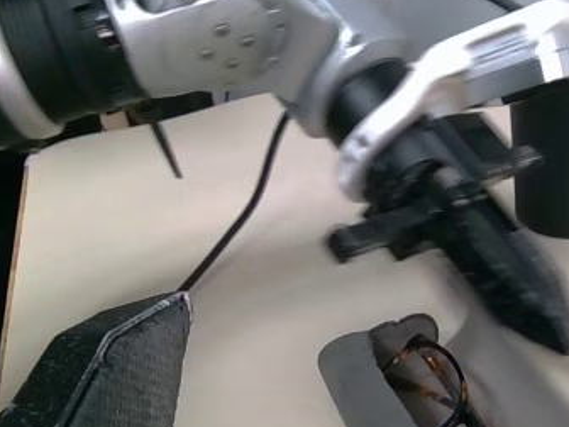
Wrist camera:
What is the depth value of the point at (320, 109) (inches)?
About 11.6 in

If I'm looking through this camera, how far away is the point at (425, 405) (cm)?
About 24.4 cm

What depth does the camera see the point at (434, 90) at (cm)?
About 26.4 cm

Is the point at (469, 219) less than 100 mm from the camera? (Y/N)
N

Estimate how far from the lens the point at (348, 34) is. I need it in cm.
About 27.6 cm

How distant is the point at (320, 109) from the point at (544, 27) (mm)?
About 96 mm

